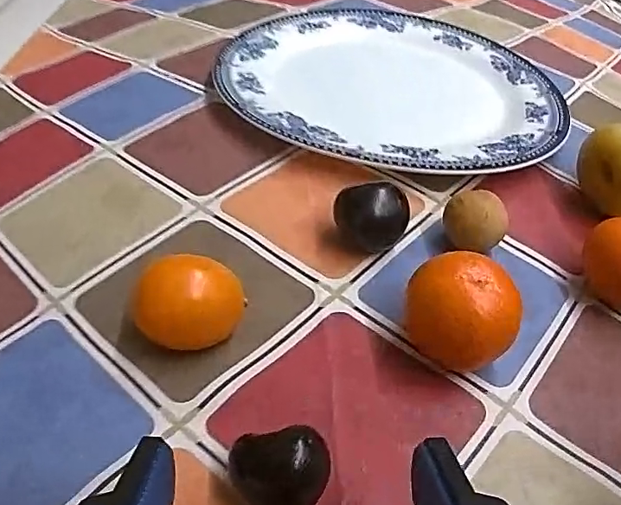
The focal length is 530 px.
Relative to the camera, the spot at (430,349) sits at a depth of 17 cm.
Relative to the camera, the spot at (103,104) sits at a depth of 30 cm.
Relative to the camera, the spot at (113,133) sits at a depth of 28 cm.
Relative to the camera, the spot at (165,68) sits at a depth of 34 cm.
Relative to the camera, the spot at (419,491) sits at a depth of 11 cm.
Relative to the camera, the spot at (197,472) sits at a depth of 15 cm.
